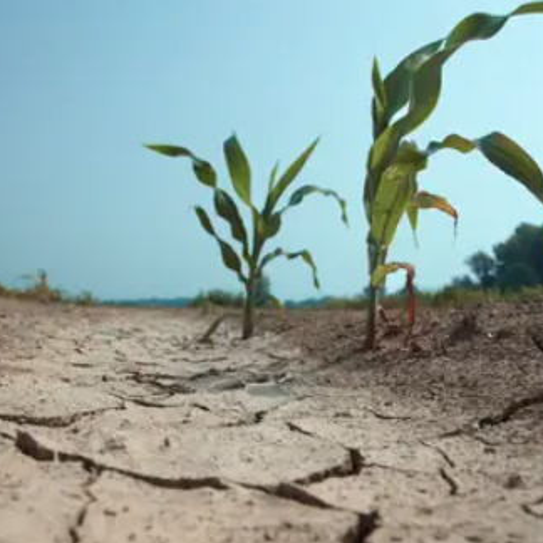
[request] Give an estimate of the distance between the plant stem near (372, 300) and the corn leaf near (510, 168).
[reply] Approx. 24.7cm
